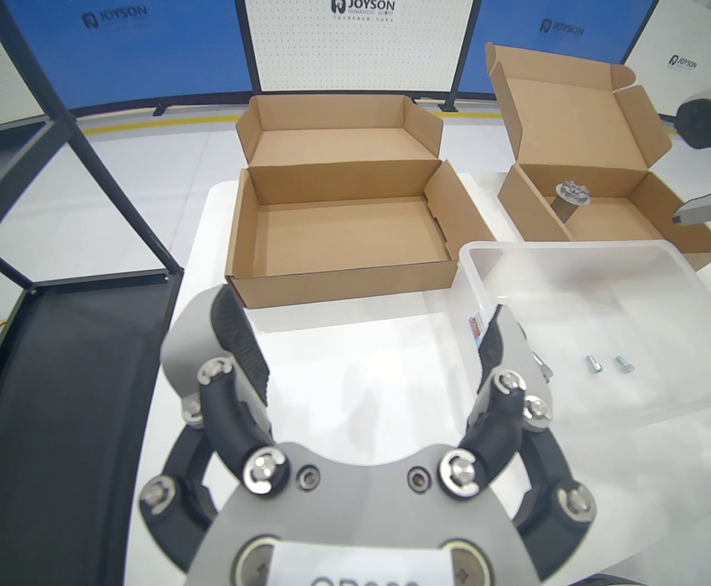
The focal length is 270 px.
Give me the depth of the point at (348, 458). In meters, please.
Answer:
0.248 m
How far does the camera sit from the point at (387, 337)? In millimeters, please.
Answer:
319 mm
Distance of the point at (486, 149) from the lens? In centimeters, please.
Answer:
162.4 cm
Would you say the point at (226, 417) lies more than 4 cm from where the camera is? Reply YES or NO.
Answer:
YES
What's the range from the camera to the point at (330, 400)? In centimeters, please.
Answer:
27.6 cm
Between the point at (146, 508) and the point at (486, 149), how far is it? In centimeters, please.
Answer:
204.7 cm
